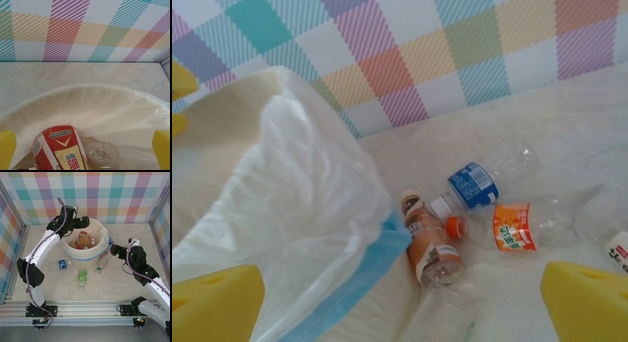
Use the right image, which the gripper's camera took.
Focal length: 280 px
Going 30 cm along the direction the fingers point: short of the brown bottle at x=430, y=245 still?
no
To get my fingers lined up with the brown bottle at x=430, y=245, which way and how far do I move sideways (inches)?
1.5 in right
